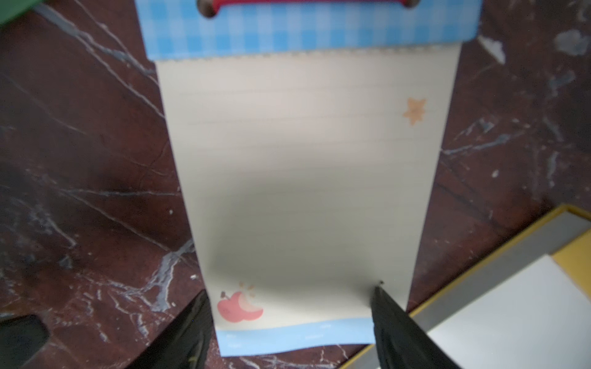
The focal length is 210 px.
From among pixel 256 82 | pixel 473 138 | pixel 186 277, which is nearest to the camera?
pixel 256 82

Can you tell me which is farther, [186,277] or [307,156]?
[186,277]

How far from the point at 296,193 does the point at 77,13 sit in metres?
0.097

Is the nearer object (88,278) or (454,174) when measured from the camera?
(454,174)

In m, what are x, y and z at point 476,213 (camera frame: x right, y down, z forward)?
(0.087, 0.014, 0.096)

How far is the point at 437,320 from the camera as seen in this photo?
0.346 feet

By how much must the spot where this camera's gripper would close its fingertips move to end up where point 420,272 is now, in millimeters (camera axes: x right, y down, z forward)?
(66, -6, 12)

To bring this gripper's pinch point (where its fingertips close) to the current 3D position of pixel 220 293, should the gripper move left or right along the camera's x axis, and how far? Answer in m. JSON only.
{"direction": "left", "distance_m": 0.032}

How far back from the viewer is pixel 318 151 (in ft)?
0.237

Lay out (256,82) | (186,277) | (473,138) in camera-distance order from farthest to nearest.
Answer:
(186,277)
(473,138)
(256,82)

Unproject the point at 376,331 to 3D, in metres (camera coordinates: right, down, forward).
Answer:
(0.038, 0.061, 0.090)

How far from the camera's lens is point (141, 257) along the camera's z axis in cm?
10.6

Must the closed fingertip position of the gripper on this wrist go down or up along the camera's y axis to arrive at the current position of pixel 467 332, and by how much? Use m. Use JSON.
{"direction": "down", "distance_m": 0.020}

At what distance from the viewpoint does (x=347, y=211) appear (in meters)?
0.080

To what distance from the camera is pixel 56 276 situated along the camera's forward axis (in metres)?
0.110

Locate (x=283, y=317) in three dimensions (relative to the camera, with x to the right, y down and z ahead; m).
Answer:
(-0.003, 0.062, 0.100)

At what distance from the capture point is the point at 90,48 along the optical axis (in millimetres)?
76

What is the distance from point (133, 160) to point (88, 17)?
4.9cm

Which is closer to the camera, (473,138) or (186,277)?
(473,138)

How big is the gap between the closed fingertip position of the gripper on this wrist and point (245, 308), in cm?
2.2

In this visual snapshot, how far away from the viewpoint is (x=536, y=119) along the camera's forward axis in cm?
8.3

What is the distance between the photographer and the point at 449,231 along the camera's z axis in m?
0.100

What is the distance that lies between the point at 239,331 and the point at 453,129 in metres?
0.130

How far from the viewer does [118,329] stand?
0.404 ft

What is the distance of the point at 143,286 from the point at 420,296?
0.494 feet

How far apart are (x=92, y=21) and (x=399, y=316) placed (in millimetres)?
147

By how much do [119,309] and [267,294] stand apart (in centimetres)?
9.2
